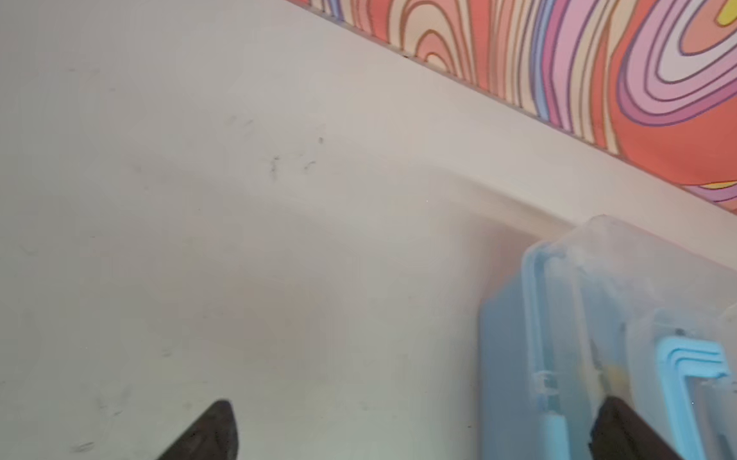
Give me the range from the camera to pixel (x=465, y=367). 30.7 cm
How far is pixel (x=169, y=162) from where the picture was taken? 30.8 cm
Which is the more faraway one, pixel (x=520, y=61) or pixel (x=455, y=379)? pixel (x=520, y=61)
